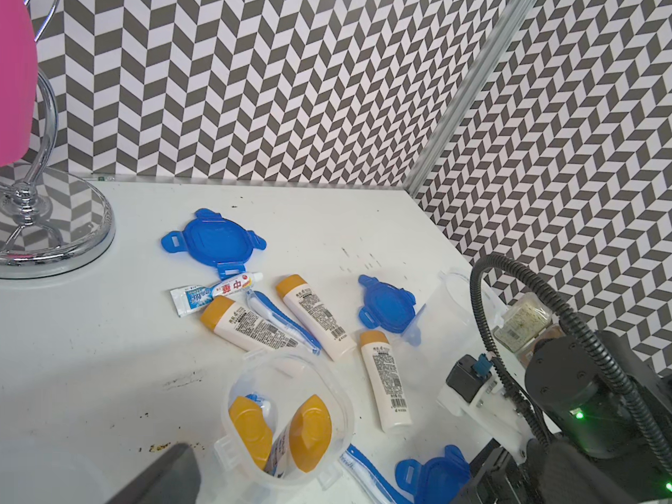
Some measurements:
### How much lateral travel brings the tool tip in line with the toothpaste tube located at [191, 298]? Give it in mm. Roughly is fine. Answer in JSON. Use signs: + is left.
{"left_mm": 179}

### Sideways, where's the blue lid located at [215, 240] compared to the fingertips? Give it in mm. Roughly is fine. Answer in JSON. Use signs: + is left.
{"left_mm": 181}

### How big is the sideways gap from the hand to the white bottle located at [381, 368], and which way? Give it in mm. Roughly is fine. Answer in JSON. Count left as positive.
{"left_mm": -32}

